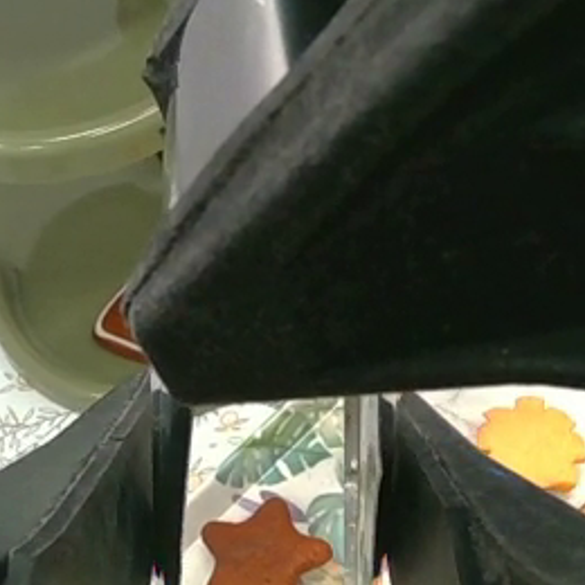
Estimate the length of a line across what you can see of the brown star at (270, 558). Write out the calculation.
Actual span ≈ 4.3 cm
Endpoints: (207, 545), (315, 567)
Span in pixels = √((315 - 207)² + (567 - 545)²) = 110 px
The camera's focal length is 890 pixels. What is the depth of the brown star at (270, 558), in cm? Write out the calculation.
Depth = focal length · actual span / span in pixels = 890 · 4.3 / 110 = 34.8 cm
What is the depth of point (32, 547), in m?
0.08
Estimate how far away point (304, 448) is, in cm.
38.7
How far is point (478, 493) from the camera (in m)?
0.09
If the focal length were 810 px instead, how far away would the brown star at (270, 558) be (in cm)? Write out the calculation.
Depth = focal length · actual span / span in pixels = 810 · 4.3 / 110 = 31.7 cm
